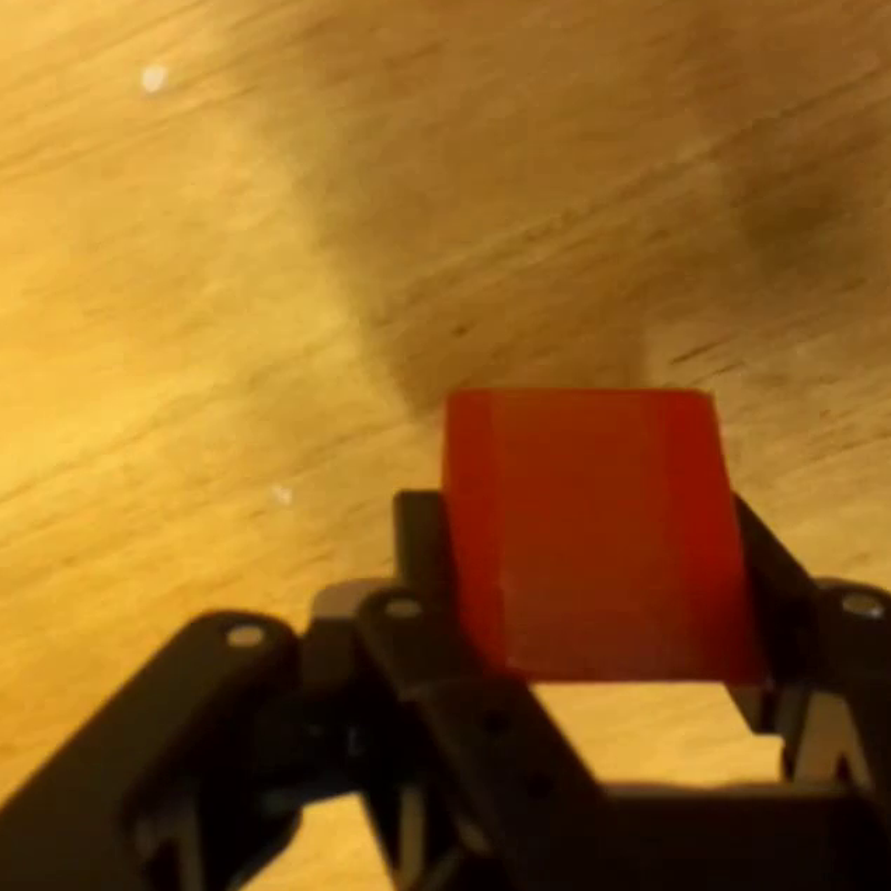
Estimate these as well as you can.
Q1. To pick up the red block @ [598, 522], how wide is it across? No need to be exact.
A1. Around 4 cm, I'd say.

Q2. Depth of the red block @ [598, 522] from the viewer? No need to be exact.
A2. Somewhere near 15 cm.

